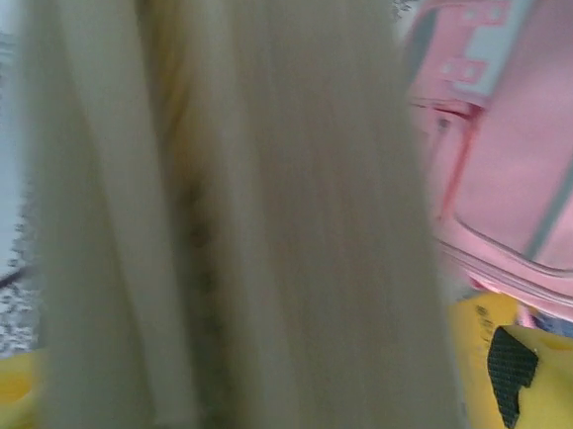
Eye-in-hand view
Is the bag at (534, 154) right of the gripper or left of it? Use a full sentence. Relative to the end effector, the bag at (534, 154) falls on the right.
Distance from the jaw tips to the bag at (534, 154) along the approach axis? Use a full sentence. The along-axis distance from the fingertips to the bag at (534, 154) works out to 219 mm.
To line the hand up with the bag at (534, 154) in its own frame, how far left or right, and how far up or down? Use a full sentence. It's 171 mm right and 28 mm down in the gripper's frame.
